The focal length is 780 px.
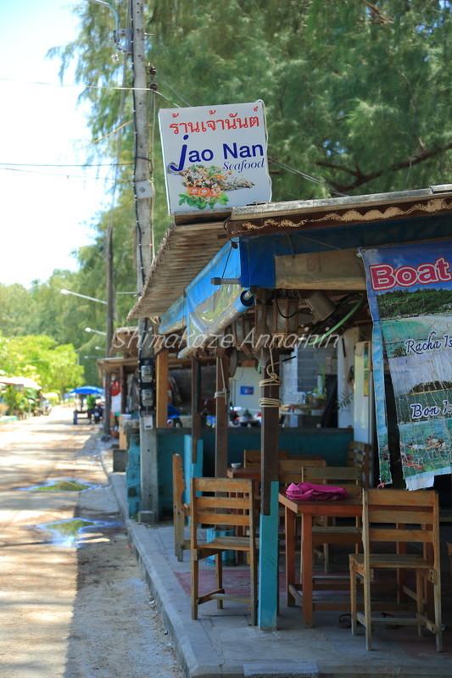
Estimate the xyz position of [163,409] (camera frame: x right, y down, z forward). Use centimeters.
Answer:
(-103, 116, 1269)

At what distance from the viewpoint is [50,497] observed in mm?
15695

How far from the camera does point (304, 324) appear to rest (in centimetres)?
677

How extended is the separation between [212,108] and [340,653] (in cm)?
446

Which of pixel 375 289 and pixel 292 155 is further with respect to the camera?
pixel 292 155

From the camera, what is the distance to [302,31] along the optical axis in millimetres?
15289

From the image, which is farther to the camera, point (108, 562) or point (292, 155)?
point (292, 155)

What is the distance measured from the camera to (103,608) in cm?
754

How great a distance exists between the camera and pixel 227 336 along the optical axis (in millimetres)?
8180

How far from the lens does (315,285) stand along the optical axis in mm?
5895

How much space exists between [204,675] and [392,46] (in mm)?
11558

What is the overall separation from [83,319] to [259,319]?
53385mm

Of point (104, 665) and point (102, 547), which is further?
point (102, 547)

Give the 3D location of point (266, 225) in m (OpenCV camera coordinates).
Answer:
(0.28, -0.79, 5.38)

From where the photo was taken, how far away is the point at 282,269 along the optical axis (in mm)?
5871

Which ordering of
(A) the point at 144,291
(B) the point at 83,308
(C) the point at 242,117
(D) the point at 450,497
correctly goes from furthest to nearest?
(B) the point at 83,308 → (D) the point at 450,497 → (A) the point at 144,291 → (C) the point at 242,117

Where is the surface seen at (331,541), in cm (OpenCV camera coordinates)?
(90, 174, 663)

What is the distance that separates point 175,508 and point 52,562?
1.88m

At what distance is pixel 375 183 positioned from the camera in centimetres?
1430

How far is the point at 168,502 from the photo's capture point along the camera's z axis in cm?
1193

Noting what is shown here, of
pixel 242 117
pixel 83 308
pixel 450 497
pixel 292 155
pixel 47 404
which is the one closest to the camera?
pixel 242 117

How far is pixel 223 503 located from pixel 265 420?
0.85 metres

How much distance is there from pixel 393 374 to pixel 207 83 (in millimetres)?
11500
